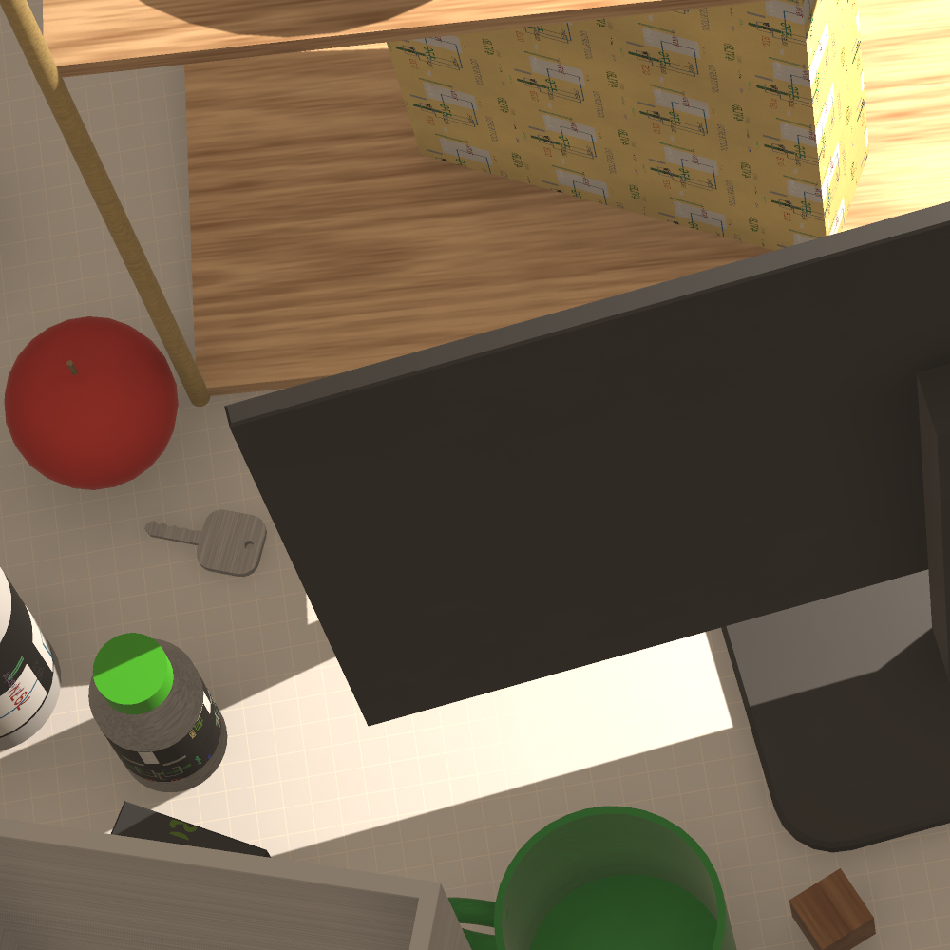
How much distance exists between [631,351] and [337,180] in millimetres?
454

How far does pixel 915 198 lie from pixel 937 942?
324mm

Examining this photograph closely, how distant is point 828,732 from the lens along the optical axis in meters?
1.72

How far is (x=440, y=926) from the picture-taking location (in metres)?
1.51

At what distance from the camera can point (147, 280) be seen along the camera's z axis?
1695 millimetres

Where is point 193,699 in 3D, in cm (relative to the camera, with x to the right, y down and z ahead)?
(-11.3, 9.0, 169.6)

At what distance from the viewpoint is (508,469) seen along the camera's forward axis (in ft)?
4.83

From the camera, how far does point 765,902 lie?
170.6cm

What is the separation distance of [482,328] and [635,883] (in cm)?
25.3

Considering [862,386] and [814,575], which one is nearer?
[862,386]

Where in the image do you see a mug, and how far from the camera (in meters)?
(604, 889), 1.712 meters

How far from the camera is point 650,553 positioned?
1.58 meters

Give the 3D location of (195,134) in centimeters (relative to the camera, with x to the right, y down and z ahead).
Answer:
(-12.3, -14.9, 185.4)

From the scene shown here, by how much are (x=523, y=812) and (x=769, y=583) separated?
163 millimetres

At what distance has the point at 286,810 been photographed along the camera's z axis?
1745 mm

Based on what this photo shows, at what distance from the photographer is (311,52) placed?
1861 mm

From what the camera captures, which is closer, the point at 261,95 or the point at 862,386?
the point at 862,386

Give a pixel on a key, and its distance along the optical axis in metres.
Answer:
[220, 541], 1.788 metres

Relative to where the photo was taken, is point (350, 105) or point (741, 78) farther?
point (350, 105)
